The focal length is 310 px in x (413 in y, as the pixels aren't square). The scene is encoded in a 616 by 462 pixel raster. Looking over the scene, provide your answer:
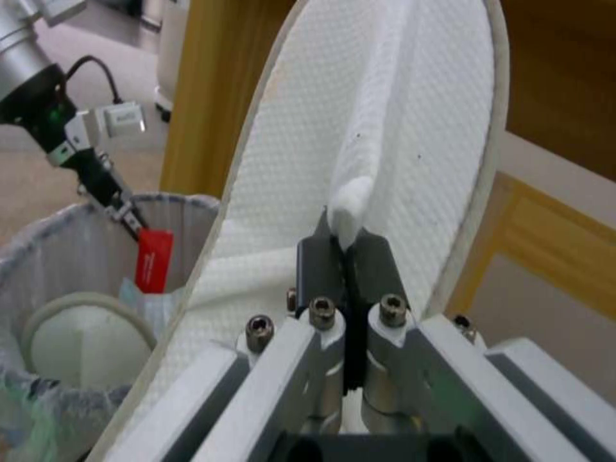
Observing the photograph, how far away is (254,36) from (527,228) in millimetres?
687

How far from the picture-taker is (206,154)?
0.82 m

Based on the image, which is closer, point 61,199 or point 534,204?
point 534,204

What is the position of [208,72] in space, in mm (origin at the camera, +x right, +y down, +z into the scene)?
(-235, -271, 723)

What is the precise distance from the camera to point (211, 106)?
776 mm

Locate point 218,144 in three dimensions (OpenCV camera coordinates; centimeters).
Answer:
(-24.7, -17.0, 84.8)

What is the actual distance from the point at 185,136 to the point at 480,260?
0.66 m

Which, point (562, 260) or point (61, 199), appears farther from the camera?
point (61, 199)

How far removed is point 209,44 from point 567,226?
725 mm

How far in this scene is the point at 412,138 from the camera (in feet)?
0.48

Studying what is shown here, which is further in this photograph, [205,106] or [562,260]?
[205,106]

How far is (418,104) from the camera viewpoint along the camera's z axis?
150mm

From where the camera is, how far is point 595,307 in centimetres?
47.4

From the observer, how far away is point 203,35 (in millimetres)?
669

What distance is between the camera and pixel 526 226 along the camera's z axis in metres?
0.50

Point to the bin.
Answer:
(38,257)

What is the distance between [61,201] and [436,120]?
954 millimetres

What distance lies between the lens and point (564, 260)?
1.581ft

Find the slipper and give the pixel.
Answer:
(385,121)
